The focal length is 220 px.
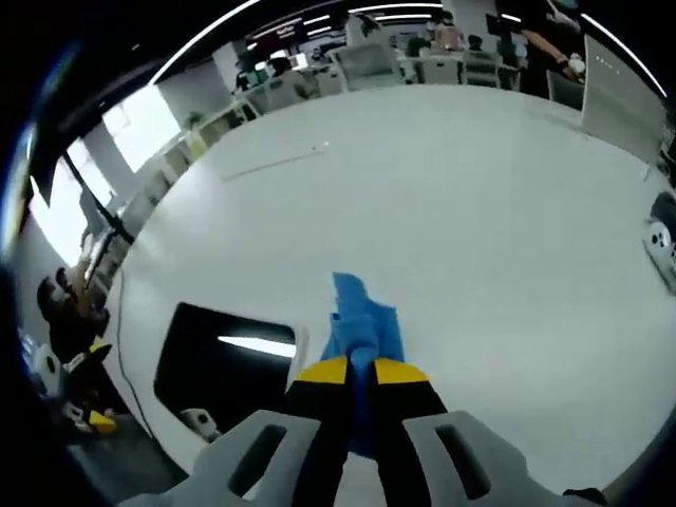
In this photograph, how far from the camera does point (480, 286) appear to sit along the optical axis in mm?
185

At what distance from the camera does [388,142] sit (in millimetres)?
379

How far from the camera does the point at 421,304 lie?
0.630 ft

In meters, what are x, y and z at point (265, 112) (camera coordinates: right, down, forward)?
(-0.762, -1.342, 1.609)

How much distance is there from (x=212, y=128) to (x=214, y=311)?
13.273 ft

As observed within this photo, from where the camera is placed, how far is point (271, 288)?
0.243 m

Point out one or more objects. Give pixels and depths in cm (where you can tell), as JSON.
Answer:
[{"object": "mirror", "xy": [227, 365]}, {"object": "blue cleaning cloth", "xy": [365, 330], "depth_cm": 10.6}]

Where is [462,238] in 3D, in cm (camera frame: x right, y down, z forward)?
(12.4, -2.3, 22.1)

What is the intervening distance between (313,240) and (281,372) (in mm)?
158

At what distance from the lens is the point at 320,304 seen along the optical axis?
217 mm

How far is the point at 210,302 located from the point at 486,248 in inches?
13.57

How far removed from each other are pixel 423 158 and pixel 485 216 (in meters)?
0.151

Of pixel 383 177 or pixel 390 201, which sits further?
pixel 383 177

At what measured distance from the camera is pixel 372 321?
0.109 meters

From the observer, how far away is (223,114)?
293.5 centimetres

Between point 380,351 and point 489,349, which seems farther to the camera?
point 489,349

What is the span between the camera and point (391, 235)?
0.247 meters

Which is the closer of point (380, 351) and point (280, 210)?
point (380, 351)
